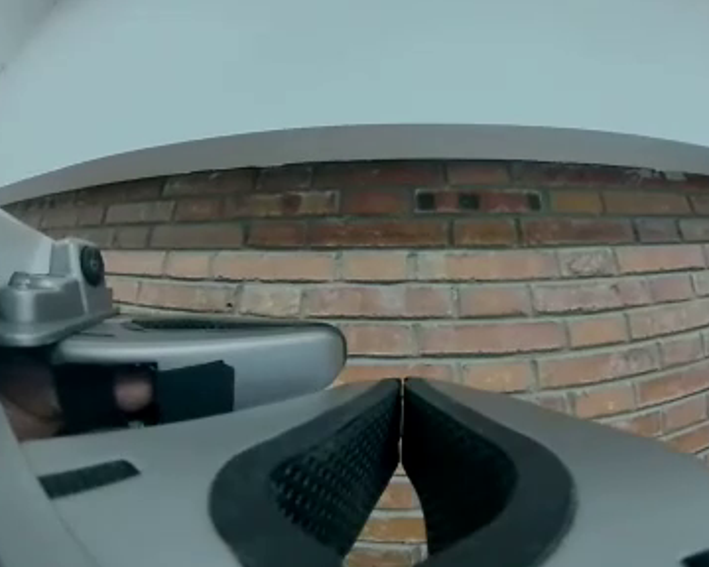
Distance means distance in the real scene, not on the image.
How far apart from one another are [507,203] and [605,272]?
0.20 m

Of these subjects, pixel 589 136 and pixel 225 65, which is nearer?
pixel 589 136

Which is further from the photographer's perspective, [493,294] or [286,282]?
[286,282]

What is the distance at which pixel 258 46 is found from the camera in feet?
1.40

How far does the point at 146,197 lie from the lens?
58.2cm

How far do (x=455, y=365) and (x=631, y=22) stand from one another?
76.9 cm

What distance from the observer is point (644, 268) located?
14.27 inches

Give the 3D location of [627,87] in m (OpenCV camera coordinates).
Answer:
(0.428, -0.305, 0.287)

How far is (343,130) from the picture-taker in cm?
37.5

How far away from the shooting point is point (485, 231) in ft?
1.42

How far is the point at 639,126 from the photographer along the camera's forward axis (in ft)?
0.91

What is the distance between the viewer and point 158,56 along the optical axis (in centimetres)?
48.9

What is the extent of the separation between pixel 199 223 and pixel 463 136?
488 mm

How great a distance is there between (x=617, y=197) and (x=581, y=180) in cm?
7.7

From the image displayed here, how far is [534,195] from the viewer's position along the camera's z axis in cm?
42.4

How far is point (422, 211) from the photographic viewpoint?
461 millimetres

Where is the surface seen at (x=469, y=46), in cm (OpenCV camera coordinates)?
(16.9, -36.8, 34.9)

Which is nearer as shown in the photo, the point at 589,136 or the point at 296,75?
the point at 589,136

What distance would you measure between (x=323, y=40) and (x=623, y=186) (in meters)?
0.60

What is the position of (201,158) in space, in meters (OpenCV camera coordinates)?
(-0.267, -0.204, 0.465)

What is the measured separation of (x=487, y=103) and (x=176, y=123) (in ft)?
1.61
